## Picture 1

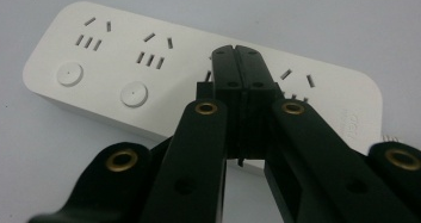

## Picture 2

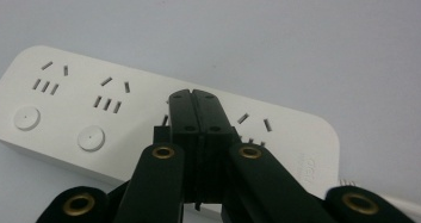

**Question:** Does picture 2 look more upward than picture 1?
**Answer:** yes

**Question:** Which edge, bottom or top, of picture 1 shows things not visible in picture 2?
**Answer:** bottom

